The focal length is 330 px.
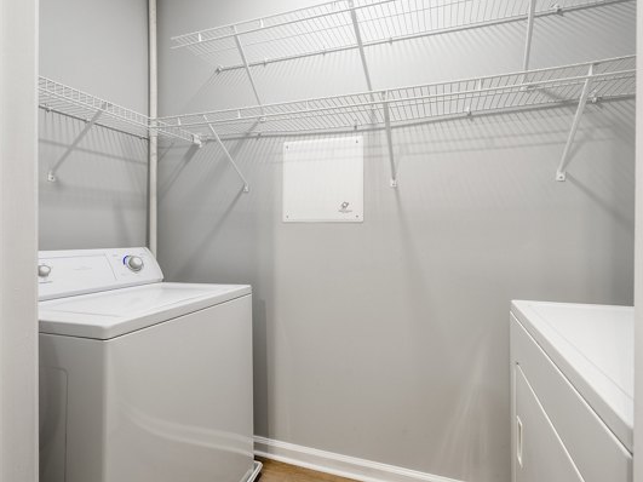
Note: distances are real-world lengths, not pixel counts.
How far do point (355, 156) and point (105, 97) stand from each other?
4.14ft

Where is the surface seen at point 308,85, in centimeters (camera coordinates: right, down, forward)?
(-6, -76, 159)

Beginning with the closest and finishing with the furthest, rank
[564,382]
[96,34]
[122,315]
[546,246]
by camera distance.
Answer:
[564,382]
[122,315]
[546,246]
[96,34]

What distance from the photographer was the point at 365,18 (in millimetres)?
1483

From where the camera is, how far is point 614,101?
1202mm

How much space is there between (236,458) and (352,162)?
136cm

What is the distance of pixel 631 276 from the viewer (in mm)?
1183

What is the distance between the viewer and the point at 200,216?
1.79 m

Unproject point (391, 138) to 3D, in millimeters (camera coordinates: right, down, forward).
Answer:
(312, -454, 1454)

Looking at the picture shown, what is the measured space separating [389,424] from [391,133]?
1305 mm

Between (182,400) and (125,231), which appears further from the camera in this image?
(125,231)

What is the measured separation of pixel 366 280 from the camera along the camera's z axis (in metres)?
1.51

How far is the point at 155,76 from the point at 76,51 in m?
0.42

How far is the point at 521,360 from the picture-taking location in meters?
1.05

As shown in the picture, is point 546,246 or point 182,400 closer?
point 182,400

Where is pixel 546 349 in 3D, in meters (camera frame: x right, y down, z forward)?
(0.52, 0.25, 0.77)

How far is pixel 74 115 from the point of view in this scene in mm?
1454

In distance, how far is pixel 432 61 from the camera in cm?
140

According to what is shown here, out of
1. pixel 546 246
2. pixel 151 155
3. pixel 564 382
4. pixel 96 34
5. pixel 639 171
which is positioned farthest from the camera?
pixel 151 155

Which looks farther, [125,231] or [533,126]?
[125,231]

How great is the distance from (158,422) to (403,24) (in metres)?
1.78

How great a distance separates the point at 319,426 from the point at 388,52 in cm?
176

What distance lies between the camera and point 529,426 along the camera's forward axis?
91cm
